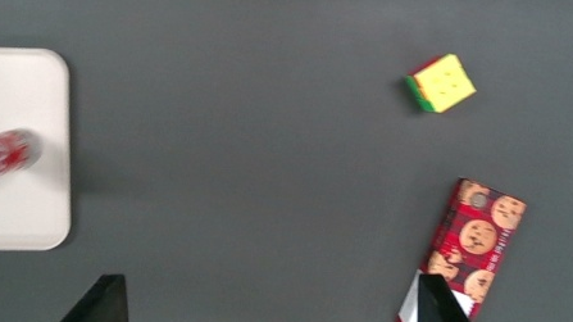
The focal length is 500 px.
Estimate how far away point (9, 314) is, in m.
0.68
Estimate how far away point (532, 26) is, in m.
0.69
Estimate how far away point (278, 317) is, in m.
0.70
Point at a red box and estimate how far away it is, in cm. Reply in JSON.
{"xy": [481, 221], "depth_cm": 66.2}
